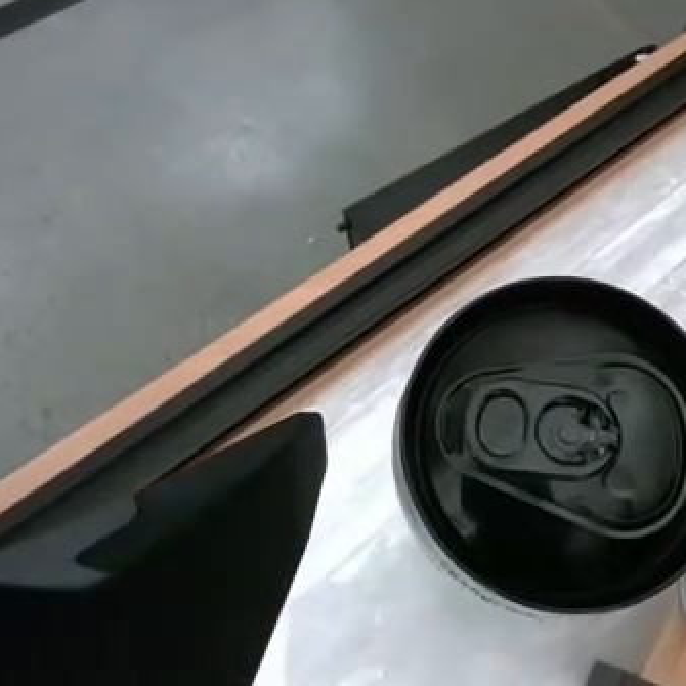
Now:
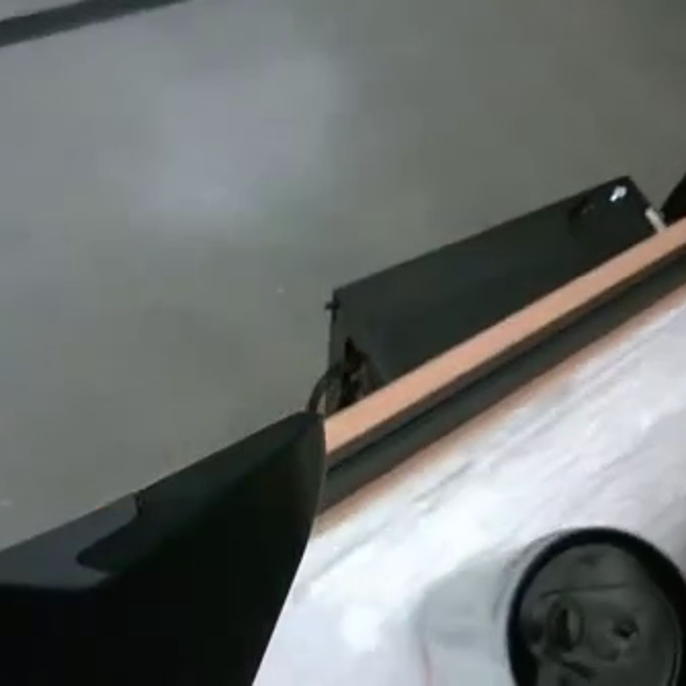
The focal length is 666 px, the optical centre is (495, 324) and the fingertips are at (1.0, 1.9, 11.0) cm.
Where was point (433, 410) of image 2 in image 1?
[417, 256]
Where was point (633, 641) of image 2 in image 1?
[614, 432]
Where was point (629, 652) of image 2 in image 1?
[610, 447]
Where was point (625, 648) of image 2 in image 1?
[599, 441]
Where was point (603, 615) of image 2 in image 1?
[553, 402]
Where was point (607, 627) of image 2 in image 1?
[563, 418]
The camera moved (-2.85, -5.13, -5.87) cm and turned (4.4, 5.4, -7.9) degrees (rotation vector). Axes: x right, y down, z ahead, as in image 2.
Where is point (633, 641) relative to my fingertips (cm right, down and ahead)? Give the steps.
In image 1: (614, 432)
Lens distortion: small
Without the rotation = (614, 432) rotated by (-4.4, -5.4, 7.9) degrees = (532, 495)
Disparity in y = 495 - 641 = -146 px
Pixels from centre = 495 - 324 = 171 px
Depth = (focal length * move down - pixels from centre * move ahead) / disparity = (666 * (-5.13) - 171 * (-5.87)) / (-146) = (-3416.58 - (-1003.77)) / (-146) = -2412.81 / (-146) = 16.5 cm
Right of the camera = (x - centre x) * depth / focal length = (633 - 495) * 16.5 / 666 = 3.4 cm
Down from the camera = (y - centre y) * depth / focal length = (641 - 324) * 16.5 / 666 = 7.9 cm
Offset = (right, down, depth) - fingertips = (3.4, 7.9, 16.5) - (1.0, 1.9, 11.0) = (2.4, 6.0, 5.5) cm
Is that point where the fingertips would close? no
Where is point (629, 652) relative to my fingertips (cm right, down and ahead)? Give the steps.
In image 1: (610, 447)
Lens distortion: small
Without the rotation = (610, 447) rotated by (-4.4, -5.4, 7.9) degrees = (526, 510)
Disparity in y = 510 - 652 = -142 px
Pixels from centre = 510 - 324 = 186 px
Depth = (focal length * move down - pixels from centre * move ahead) / disparity = (666 * (-5.13) - 186 * (-5.87)) / (-142) = (-3416.58 - (-1091.82)) / (-142) = -2324.76 / (-142) = 16.4 cm
Right of the camera = (x - centre x) * depth / focal length = (629 - 495) * 16.4 / 666 = 3.3 cm
Down from the camera = (y - centre y) * depth / focal length = (652 - 324) * 16.4 / 666 = 8.1 cm
Offset = (right, down, depth) - fingertips = (3.3, 8.1, 16.4) - (1.0, 1.9, 11.0) = (2.3, 6.2, 5.4) cm
Is that point where the fingertips would close? no
